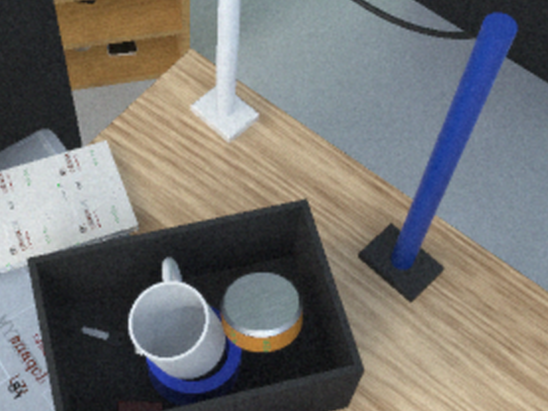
The mug at pixel [177, 327] appears at a camera distance of 102.2 cm.
In the real scene, point [190, 87] and the book at pixel [46, 208] are separated by 25.1 cm, point to point.
The image puts point [22, 228] at a depth of 112.5 cm.
From the lens, the book at pixel [46, 208] is about 114.0 cm away.
The distance from point [353, 348] to the mug at pixel [177, 327] is 19.0 cm.
Seen from the camera, point [477, 93] lies at a depth of 83.1 cm.
Looking through the camera, point [28, 2] is about 142.7 cm away.
